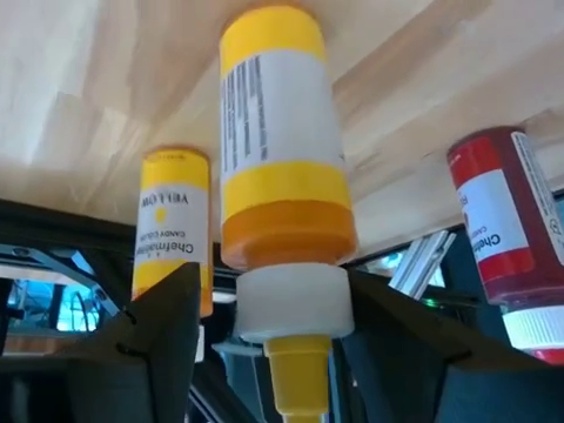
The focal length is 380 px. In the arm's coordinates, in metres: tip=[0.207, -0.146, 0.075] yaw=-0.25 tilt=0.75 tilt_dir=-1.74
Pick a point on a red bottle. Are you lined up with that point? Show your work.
Red bottle: pixel (510, 229)
Going straight down, the gripper lands at: (247, 85)
Offset right in the picture ≈ 0.104 m
Offset up in the picture ≈ -0.035 m
Picture right, in the arm's axes = (cos(yaw), sin(yaw)) = (cos(-0.25), sin(-0.25)) = (0.969, -0.247)
Picture up, in the arm's axes = (-sin(yaw), cos(yaw)) = (0.247, 0.969)
Move = offset right * picture right + offset up * picture up = 0.104 * (0.969, -0.247) + (-0.035) * (0.247, 0.969) = (0.092, -0.060) m
Goal = tip + move = (0.207, -0.146) + (0.092, -0.060) = (0.299, -0.206) m
Length of the move = sqrt(0.092^2 + (-0.060)^2) = 0.110 m
Lined up (within 0.02 m)? 0.110 >= 0.02, so no
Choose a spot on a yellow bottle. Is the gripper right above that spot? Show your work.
Yellow bottle: pixel (282, 176)
Going straight down, the gripper lands at: (247, 85)
Offset right in the picture ≈ 0.001 m
Offset up in the picture ≈ 0.031 m (measured parallel to the ground, though from here the point appears below the landing spot)
Picture right, in the arm's axes = (cos(yaw), sin(yaw)) = (cos(-0.25), sin(-0.25)) = (0.969, -0.247)
Picture up, in the arm's axes = (-sin(yaw), cos(yaw)) = (0.247, 0.969)
Move = offset right * picture right + offset up * picture up = 0.001 * (0.969, -0.247) + 0.031 * (0.247, 0.969) = (0.009, 0.030) m
Goal = tip + move = (0.207, -0.146) + (0.009, 0.030) = (0.216, -0.116) m
Length of the move = sqrt(0.009^2 + 0.030^2) = 0.031 m
Lined up (within 0.02 m)? 0.031 >= 0.02, so no
